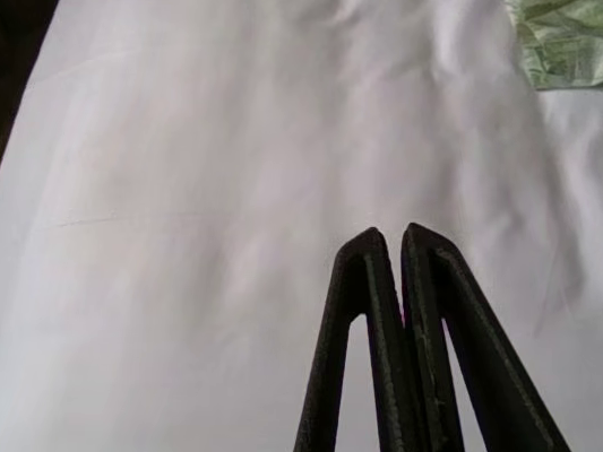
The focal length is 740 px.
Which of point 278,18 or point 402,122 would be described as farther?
point 278,18

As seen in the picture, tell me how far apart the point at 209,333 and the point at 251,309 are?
24mm

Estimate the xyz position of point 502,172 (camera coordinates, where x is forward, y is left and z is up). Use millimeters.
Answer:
(424, -116, 30)

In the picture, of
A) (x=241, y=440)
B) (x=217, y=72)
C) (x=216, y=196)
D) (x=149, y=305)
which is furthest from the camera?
(x=217, y=72)

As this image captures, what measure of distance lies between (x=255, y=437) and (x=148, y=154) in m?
0.192

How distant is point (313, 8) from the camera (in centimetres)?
55.1

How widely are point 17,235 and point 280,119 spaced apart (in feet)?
0.549

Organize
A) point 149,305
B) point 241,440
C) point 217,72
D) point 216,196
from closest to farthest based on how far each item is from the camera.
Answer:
point 241,440
point 149,305
point 216,196
point 217,72

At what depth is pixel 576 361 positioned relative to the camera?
33.3cm

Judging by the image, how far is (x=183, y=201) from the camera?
402 millimetres

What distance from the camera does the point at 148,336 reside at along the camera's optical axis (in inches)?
13.35

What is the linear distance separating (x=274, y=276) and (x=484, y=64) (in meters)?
0.236

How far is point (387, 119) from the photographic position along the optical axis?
45.9cm

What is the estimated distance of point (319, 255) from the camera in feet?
1.236

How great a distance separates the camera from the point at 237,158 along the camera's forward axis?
0.428 meters

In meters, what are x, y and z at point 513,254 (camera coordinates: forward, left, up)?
(0.380, -0.110, -0.015)

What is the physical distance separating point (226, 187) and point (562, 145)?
20.4 cm

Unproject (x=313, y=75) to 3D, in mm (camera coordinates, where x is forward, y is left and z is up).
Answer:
(492, -9, 98)

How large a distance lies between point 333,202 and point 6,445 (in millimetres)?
202

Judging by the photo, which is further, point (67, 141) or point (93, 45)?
point (93, 45)

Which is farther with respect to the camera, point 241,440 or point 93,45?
point 93,45

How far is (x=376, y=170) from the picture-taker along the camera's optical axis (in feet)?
1.392

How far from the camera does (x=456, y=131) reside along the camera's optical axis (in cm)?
45.1
